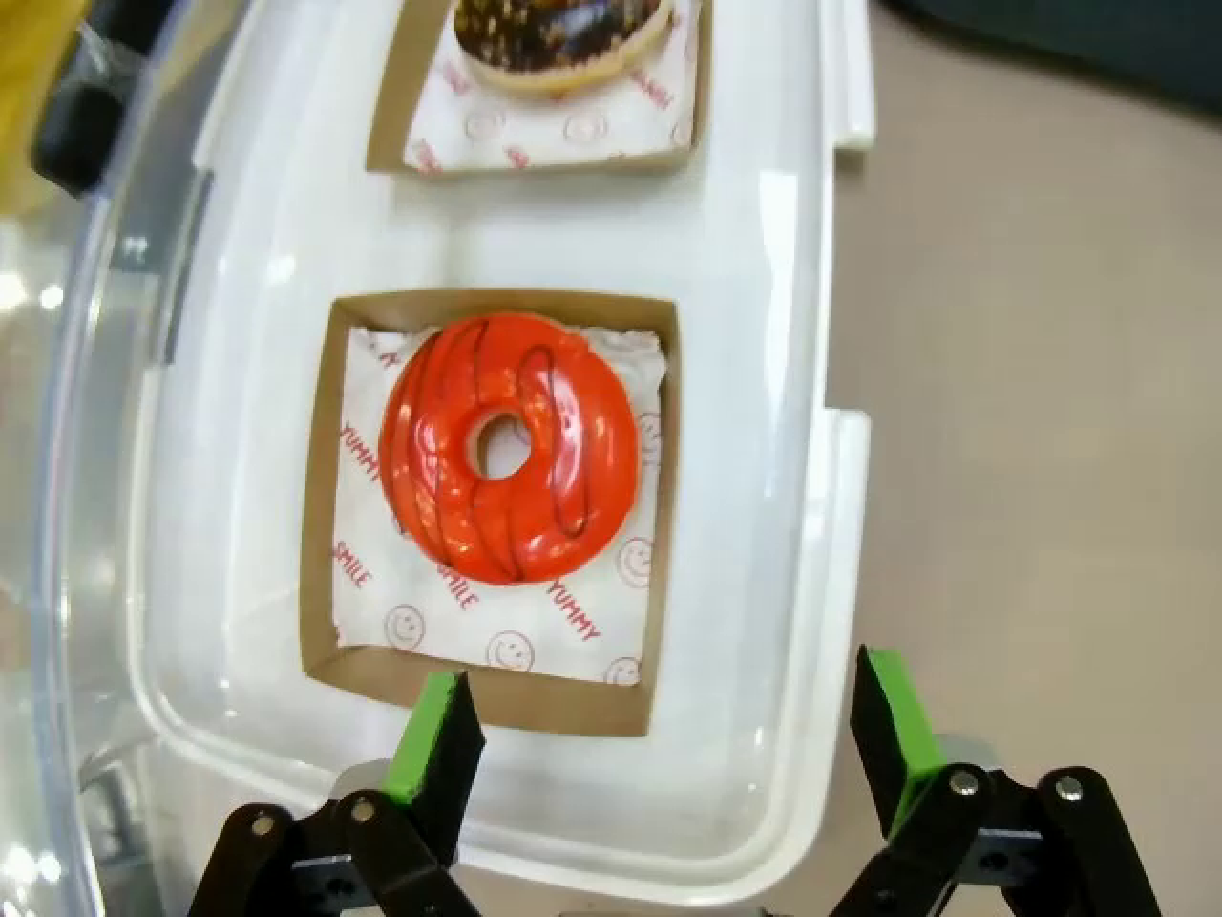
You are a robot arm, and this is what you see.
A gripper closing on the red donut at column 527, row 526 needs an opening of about 8.8 cm.
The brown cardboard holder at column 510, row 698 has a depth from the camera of 23.5 cm.
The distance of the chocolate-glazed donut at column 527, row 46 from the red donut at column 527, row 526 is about 18.7 cm.
